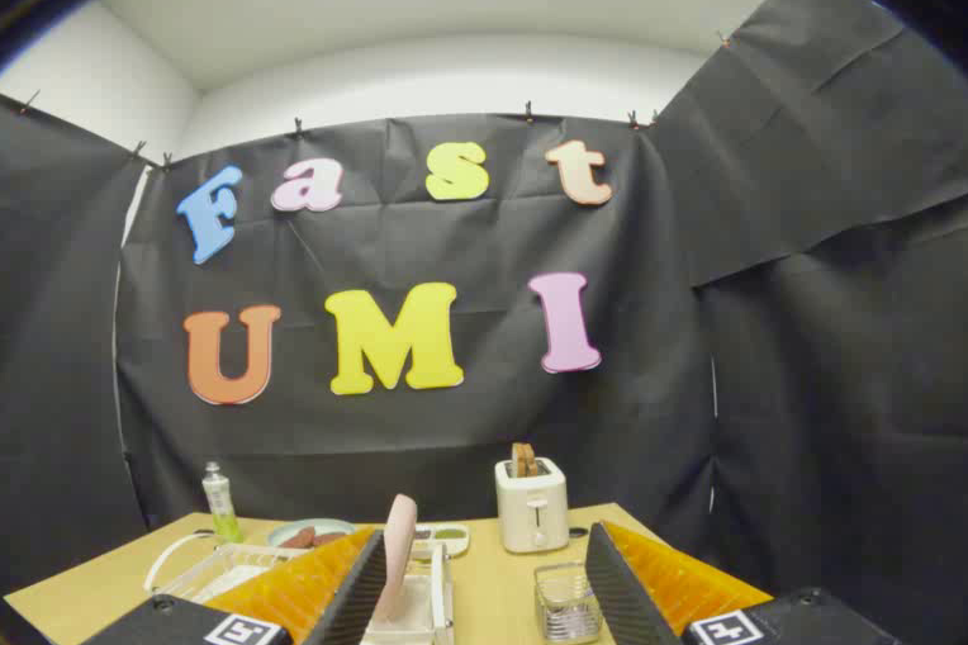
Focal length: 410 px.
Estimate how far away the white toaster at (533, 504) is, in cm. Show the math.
Real size ≈ 12.5 cm
Edge pixels: (496, 508), (566, 502)
Apparent size = √((566 - 496)² + (508 - 502)²) = 70 px
Depth = focal length · real size / apparent size = 410 · 12.5 / 70 = 73.2 cm
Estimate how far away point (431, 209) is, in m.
1.06
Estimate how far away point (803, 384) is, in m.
0.70
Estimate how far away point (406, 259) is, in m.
1.04
